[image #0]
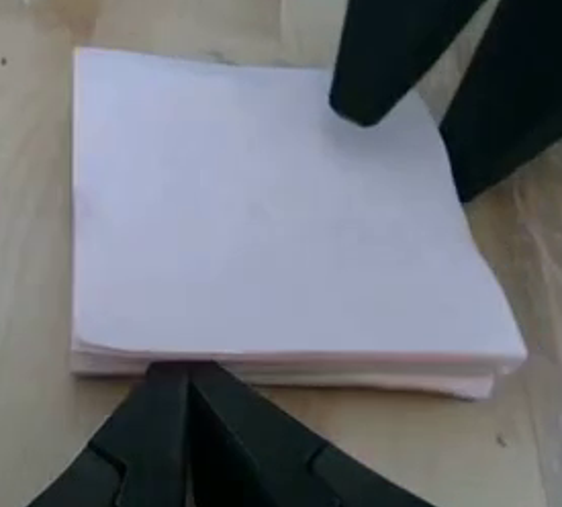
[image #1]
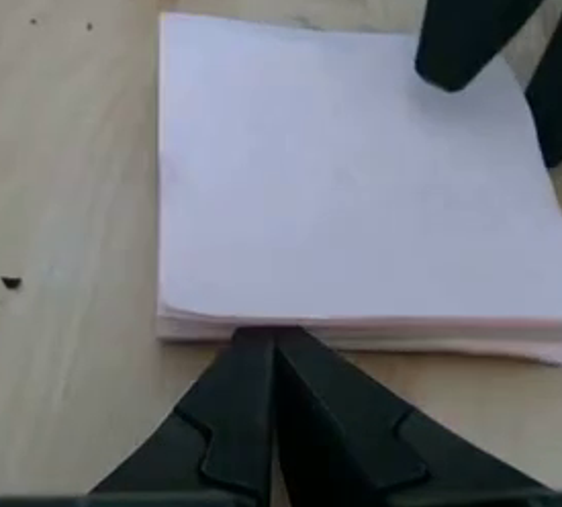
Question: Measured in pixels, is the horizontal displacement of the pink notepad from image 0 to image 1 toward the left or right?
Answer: right

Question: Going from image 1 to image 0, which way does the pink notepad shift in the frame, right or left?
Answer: left

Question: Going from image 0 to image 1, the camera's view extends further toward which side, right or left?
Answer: left

